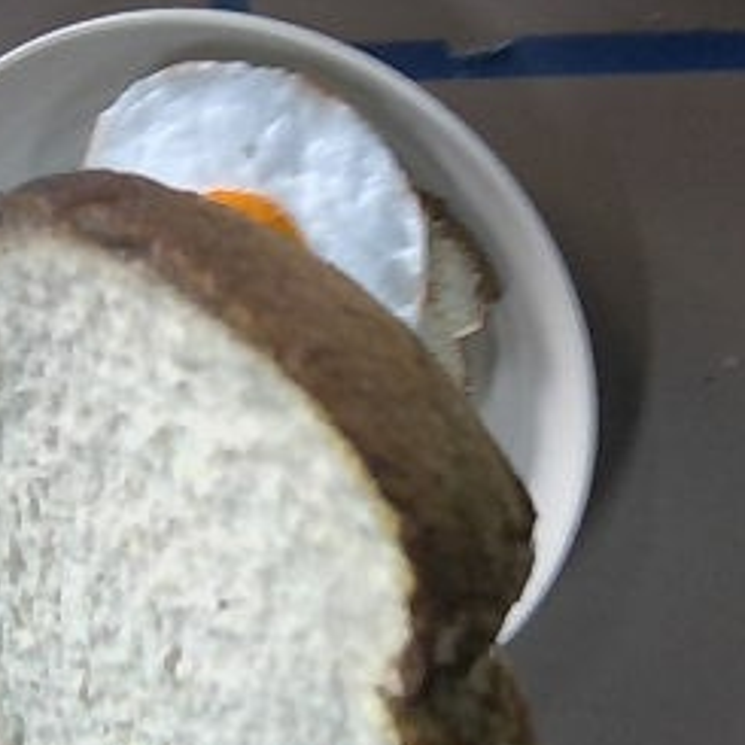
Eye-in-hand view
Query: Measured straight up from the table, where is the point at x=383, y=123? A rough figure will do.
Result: Approx. 0.02 m.
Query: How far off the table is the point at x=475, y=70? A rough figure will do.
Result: Approx. 0.00 m.
